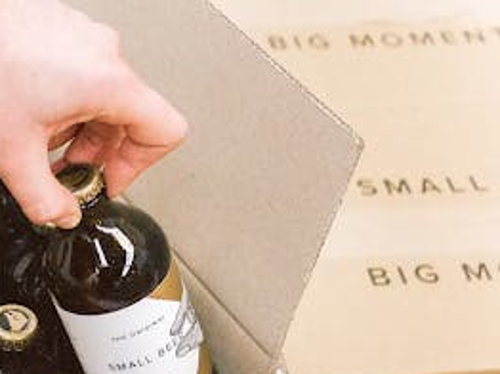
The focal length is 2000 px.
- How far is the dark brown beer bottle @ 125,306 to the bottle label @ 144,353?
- 2.7 cm
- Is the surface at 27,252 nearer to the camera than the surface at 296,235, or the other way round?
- The surface at 296,235
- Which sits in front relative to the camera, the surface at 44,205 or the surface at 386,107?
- The surface at 44,205
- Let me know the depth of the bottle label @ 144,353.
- 104.1 cm
